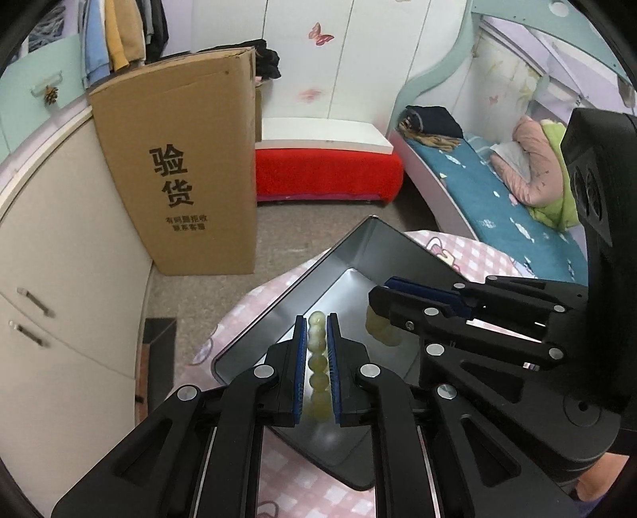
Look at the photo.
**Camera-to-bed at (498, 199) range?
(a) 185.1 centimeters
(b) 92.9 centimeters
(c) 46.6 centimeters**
b

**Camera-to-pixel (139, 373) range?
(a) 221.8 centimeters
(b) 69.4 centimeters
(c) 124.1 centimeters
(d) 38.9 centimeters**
b

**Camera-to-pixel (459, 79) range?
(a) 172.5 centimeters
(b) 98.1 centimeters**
b

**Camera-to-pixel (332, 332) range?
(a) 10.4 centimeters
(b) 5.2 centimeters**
a

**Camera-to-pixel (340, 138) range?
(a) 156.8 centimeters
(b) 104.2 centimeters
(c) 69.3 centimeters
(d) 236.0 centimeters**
b

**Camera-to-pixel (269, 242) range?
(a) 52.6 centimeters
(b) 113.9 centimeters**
b

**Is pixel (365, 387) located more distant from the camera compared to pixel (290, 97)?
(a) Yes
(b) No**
b

